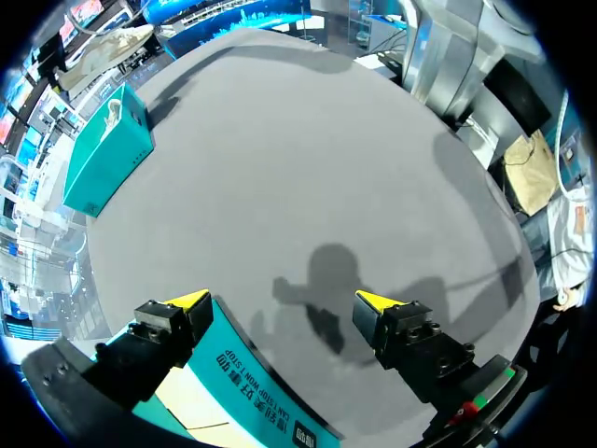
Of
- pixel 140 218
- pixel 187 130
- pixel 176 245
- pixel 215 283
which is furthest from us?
pixel 187 130

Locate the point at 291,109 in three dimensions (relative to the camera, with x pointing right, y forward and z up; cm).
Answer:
(-0.2, 36.9, 24.0)

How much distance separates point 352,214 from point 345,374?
10.06 inches

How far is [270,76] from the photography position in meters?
0.415

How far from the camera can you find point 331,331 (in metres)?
0.253

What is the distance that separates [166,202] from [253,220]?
0.662 ft

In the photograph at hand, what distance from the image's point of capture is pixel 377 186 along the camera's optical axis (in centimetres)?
30.3

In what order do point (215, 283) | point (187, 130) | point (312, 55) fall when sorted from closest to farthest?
point (215, 283) < point (187, 130) < point (312, 55)

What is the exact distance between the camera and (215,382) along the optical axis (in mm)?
142

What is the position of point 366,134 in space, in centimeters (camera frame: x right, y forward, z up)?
(14.1, 33.2, 16.9)

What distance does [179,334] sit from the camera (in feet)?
0.203

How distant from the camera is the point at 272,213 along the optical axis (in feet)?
1.021

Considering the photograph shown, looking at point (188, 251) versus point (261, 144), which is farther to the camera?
point (261, 144)

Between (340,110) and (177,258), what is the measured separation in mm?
430

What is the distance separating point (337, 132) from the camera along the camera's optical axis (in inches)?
13.39

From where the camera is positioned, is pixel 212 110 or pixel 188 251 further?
pixel 212 110

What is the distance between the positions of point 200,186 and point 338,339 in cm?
35.4

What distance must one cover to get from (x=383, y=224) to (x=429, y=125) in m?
0.282

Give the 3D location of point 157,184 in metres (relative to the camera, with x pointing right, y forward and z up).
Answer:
(-0.303, 0.362, 0.088)

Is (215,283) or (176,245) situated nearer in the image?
(215,283)

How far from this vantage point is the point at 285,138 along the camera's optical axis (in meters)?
0.348

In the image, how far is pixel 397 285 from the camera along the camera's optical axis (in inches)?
10.18

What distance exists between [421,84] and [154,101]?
38.82 inches
